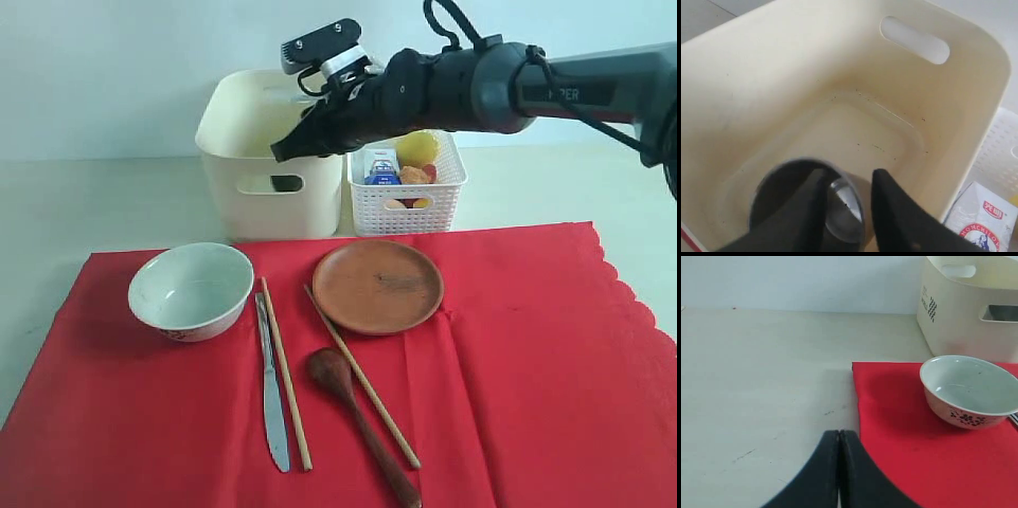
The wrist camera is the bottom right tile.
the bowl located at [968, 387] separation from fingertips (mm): 330
